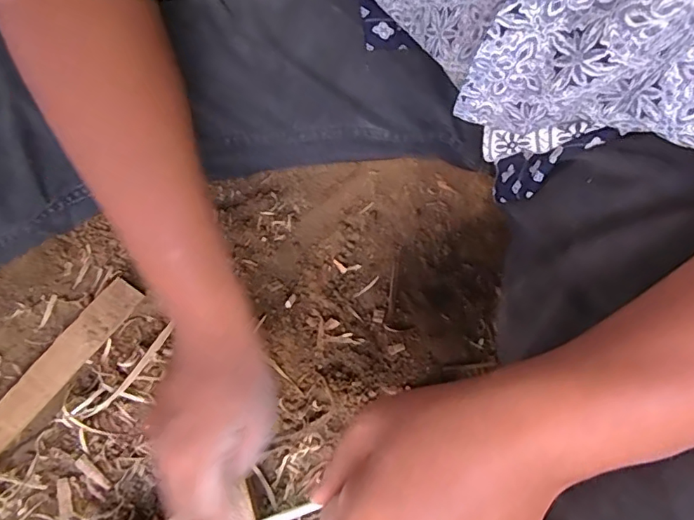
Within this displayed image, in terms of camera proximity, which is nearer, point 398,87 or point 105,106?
point 105,106

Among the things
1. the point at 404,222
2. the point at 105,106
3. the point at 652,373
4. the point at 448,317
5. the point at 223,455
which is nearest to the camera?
the point at 652,373

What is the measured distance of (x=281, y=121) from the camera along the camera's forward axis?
0.380m

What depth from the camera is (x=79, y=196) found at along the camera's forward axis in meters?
0.385

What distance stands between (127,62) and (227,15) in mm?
111

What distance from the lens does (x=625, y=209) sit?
28.6 centimetres

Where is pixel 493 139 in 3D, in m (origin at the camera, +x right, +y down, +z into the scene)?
(0.097, -0.080, 0.349)

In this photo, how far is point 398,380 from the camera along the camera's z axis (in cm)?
40.9

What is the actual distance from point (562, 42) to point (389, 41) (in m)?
0.161

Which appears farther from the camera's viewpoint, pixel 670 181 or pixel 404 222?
pixel 404 222

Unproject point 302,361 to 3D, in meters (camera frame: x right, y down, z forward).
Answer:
(-0.037, 0.083, 0.416)

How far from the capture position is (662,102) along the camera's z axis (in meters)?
0.244

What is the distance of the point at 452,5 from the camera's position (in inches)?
11.16

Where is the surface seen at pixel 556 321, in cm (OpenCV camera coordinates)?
(11.2, 3.3, 28.4)

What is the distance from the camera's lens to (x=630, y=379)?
214mm

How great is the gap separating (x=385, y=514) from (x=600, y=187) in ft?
0.707

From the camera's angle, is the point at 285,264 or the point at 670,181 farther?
the point at 285,264

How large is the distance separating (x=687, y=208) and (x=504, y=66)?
0.371ft

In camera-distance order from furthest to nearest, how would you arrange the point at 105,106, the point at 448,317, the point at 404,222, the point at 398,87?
the point at 404,222
the point at 448,317
the point at 398,87
the point at 105,106

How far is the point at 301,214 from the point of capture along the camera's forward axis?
48.5 cm

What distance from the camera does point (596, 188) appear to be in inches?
12.18

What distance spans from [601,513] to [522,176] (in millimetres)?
212

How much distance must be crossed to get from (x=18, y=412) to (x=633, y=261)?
45.5cm
